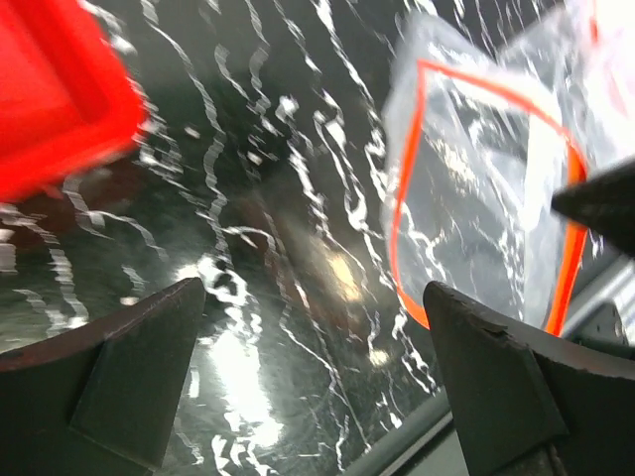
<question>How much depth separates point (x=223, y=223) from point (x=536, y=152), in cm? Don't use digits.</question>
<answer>seventeen centimetres</answer>
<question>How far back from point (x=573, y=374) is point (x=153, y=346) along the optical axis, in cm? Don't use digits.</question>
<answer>four centimetres</answer>
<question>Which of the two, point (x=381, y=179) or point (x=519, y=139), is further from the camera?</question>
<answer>point (x=519, y=139)</answer>
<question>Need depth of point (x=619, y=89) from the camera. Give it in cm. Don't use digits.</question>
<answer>forty-eight centimetres</answer>
